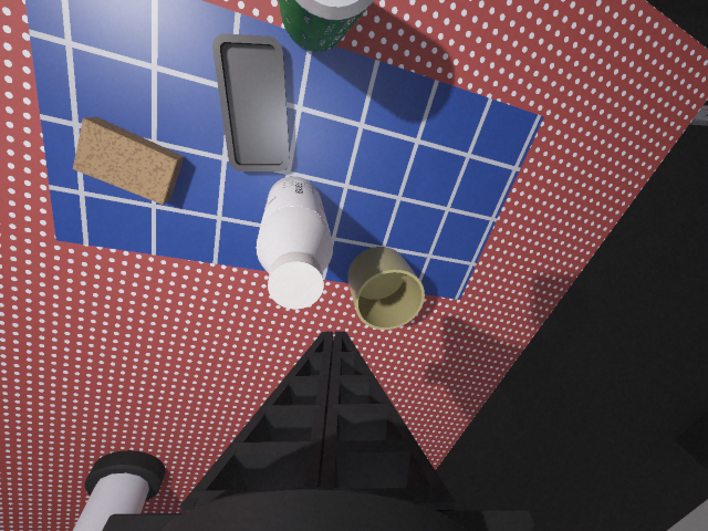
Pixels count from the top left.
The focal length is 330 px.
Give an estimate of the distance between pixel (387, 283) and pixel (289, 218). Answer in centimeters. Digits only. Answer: 19.5
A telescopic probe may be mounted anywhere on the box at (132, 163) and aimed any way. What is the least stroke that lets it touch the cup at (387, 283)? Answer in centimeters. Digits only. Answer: 18.4
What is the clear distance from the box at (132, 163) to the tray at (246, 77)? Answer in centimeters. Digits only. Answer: 3.9
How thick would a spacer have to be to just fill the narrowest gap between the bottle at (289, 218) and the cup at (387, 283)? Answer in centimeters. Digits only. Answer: 6.2
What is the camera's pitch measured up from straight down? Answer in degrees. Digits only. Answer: 29
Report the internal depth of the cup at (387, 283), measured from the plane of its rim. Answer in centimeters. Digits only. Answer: 5.2
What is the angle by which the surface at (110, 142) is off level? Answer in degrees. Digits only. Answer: 0
